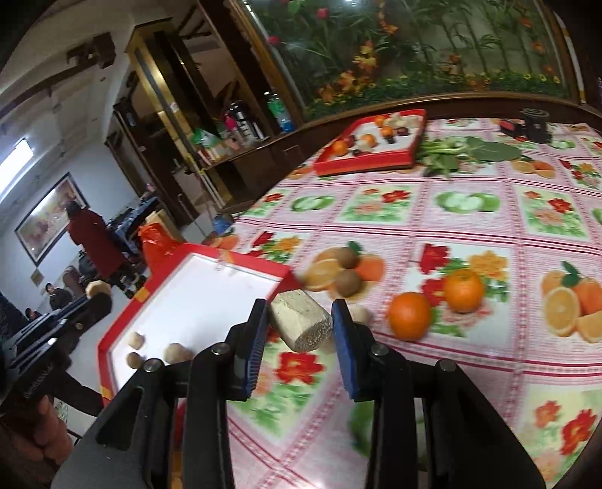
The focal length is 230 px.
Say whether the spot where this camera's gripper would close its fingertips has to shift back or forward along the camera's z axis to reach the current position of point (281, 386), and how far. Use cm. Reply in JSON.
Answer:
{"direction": "forward", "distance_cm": 3.1}

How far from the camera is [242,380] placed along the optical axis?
0.068m

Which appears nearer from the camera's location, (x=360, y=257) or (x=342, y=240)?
(x=360, y=257)

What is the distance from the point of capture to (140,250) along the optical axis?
9.887 ft

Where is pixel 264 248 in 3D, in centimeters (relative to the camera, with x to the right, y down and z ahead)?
(-4.8, 0.0, 33.1)

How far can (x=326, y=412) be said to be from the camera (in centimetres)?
13.0

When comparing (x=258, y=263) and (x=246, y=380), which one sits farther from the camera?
(x=258, y=263)

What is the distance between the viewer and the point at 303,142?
141.3 cm

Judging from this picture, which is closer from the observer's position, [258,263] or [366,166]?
[258,263]

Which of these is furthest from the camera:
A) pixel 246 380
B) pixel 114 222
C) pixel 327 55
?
pixel 114 222

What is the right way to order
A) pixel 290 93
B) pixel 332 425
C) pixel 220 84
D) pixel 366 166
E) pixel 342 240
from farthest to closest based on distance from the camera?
1. pixel 220 84
2. pixel 290 93
3. pixel 366 166
4. pixel 342 240
5. pixel 332 425

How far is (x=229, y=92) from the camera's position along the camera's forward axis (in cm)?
165.3

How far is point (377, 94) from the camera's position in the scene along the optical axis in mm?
1021

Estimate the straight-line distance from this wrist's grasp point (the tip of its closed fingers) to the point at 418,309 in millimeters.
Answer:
78

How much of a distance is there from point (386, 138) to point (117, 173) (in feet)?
17.246

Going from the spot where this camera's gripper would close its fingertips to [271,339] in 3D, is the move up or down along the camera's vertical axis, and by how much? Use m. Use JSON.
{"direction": "down", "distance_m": 0.048}

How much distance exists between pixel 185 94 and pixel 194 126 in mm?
366

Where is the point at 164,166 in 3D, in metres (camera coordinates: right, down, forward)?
(-2.164, -1.330, 3.137)

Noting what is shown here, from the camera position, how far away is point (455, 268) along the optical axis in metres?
0.169

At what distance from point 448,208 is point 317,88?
1.349 meters

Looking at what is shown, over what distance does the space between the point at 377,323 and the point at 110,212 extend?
5228 mm

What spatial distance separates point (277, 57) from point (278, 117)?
42.9 centimetres

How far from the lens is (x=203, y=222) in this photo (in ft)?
10.245

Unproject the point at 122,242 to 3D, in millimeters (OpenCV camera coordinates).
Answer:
(-2681, -88, 2794)

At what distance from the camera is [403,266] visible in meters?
0.201

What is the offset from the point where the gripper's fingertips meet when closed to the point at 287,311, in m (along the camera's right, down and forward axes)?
(-0.007, -0.006, -0.018)

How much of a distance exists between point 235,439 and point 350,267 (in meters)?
0.190
